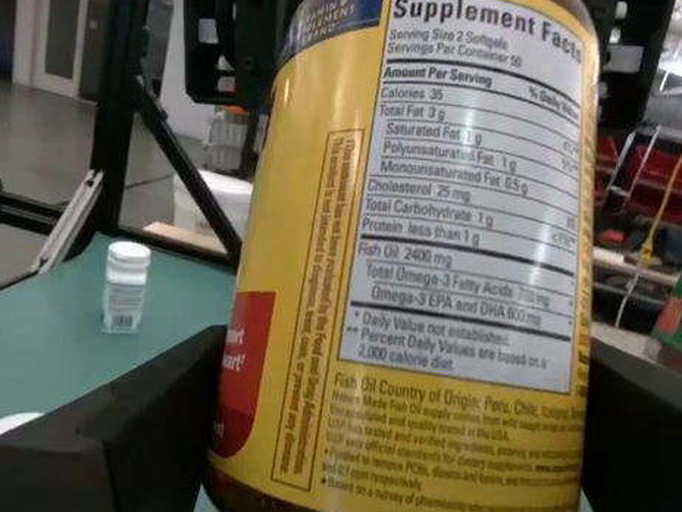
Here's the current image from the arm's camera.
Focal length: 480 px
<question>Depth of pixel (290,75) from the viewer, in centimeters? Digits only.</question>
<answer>9.0</answer>
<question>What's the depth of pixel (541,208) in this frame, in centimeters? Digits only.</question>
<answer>7.5</answer>
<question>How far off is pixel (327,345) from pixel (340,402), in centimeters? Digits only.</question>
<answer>0.8</answer>
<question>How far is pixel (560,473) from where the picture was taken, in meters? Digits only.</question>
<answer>0.069</answer>
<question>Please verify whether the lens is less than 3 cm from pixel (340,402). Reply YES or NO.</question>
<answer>NO</answer>
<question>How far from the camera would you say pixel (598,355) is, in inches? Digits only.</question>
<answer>3.4</answer>
